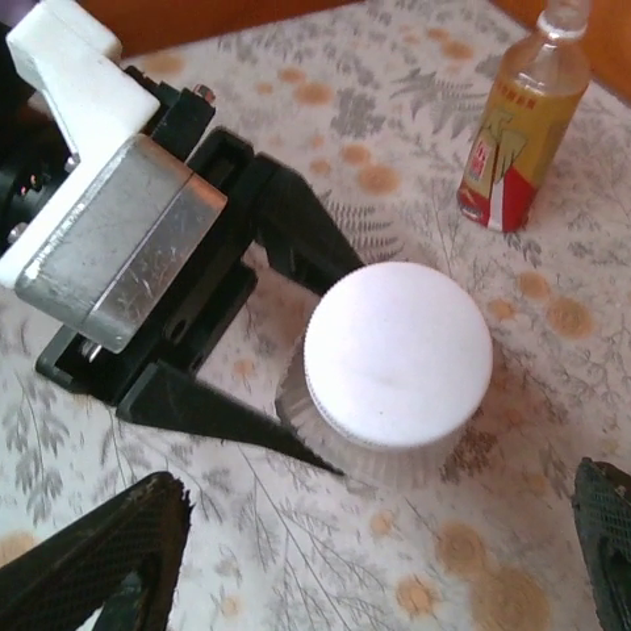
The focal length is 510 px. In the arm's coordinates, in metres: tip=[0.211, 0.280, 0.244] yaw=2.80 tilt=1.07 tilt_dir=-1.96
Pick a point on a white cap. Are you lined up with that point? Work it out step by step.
White cap: at (397, 349)
Spot straight below the gripper: (347, 609)
Error right in the picture ≈ 0.004 m
Error up in the picture ≈ 0.026 m
Picture right, in the arm's axes = (cos(yaw), sin(yaw)) = (cos(2.80), sin(2.80)) = (-0.942, 0.335)
Picture up, in the arm's axes = (-sin(yaw), cos(yaw)) = (-0.335, -0.942)
Move = error right * picture right + error up * picture up = 0.004 * (-0.942, 0.335) + 0.026 * (-0.335, -0.942) = (-0.012, -0.023) m
Goal = tip + move = (0.211, 0.280) + (-0.012, -0.023) = (0.199, 0.257) m
Length of the move = sqrt((-0.012)^2 + (-0.023)^2) = 0.026 m
Lined up (within 0.02 m)? 0.026 >= 0.02, so no
